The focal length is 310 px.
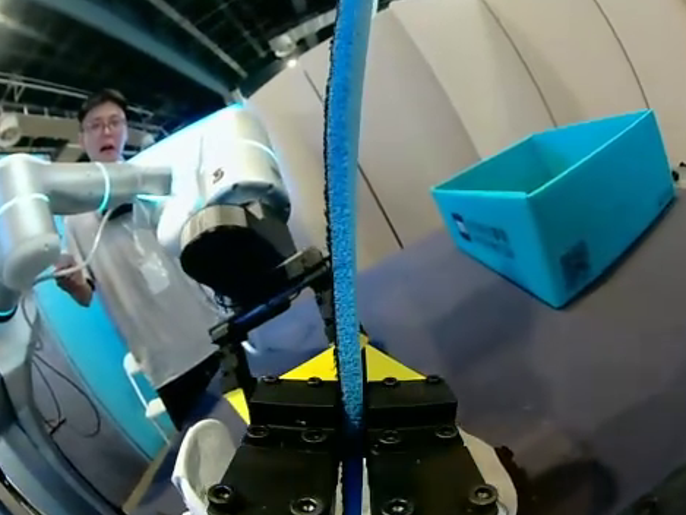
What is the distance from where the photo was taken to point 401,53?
1482 mm

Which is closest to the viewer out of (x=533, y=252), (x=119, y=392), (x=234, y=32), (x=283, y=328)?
(x=533, y=252)

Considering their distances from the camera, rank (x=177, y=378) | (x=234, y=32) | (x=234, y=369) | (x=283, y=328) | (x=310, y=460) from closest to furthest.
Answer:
(x=310, y=460)
(x=234, y=369)
(x=283, y=328)
(x=177, y=378)
(x=234, y=32)

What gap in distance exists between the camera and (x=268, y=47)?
5.046 meters

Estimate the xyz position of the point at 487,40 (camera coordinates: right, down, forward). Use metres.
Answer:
(0.938, -1.397, 1.471)

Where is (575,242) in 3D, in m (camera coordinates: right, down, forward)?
(0.252, -0.012, 0.266)

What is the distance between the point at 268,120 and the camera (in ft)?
6.060

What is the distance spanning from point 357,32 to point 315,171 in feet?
6.146

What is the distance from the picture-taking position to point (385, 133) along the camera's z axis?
1.685m

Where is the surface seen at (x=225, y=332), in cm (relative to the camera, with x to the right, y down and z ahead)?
(-10.2, 6.7, 25.0)

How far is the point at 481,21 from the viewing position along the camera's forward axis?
1444mm

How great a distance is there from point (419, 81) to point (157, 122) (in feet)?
19.320

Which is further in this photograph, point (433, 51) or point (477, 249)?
point (433, 51)

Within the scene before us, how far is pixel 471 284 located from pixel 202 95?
21.454 feet

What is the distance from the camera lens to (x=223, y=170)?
0.292 meters

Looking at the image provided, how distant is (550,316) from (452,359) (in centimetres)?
12.6

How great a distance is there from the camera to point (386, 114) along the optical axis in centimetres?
164.1

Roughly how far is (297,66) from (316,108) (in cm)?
32.8

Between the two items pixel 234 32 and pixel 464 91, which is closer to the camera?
pixel 464 91

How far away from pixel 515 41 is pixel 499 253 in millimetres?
2042

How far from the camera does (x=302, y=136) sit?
5.977 feet

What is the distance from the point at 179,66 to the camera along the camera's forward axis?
409.8 cm
